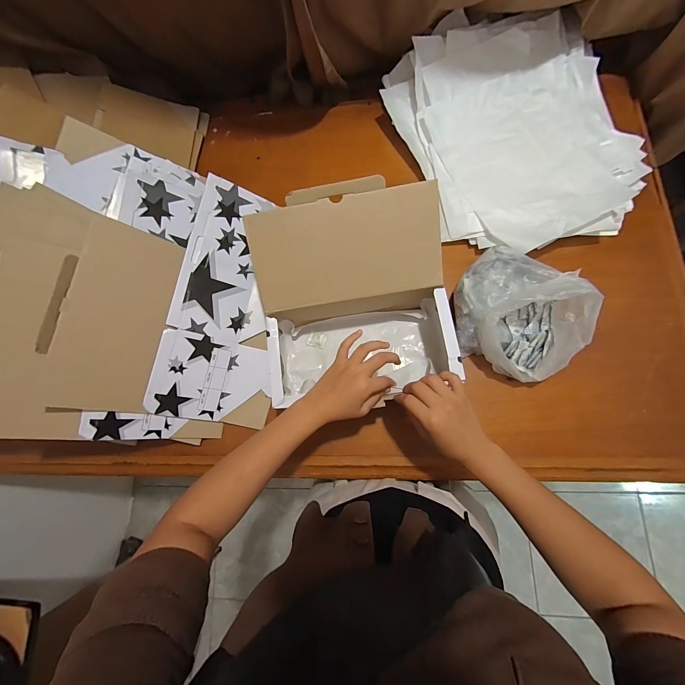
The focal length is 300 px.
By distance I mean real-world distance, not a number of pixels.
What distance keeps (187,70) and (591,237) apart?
90.7 cm

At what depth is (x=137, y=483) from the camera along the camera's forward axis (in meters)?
1.276

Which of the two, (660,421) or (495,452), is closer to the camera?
(495,452)

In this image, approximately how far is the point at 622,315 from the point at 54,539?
1903mm

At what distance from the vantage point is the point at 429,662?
170 mm

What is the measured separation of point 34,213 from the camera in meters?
0.438

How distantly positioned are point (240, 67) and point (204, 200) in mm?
406

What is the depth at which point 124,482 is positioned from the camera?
4.119 ft

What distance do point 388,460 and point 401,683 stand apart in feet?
1.120

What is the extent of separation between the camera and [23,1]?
1.690 ft

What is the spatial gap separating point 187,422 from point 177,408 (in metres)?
0.032

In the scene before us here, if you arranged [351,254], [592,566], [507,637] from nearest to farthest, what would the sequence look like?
[507,637], [592,566], [351,254]

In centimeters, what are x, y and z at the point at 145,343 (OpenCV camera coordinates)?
(-40.2, 0.2, 60.4)

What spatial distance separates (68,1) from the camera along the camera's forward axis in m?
0.511

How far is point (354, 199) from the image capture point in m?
0.413

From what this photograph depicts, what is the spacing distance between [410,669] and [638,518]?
4.584 feet

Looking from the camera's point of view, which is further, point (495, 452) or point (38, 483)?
point (38, 483)

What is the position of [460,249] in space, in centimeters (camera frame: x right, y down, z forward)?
(22.6, -17.7, 56.5)

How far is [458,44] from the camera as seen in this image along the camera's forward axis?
54.9 centimetres

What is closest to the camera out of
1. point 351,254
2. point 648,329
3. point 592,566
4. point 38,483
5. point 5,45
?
point 592,566

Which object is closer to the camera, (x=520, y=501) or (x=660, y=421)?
(x=520, y=501)

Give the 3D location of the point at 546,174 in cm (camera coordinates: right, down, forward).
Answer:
(36.5, -30.0, 52.8)

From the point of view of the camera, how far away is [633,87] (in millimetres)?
593
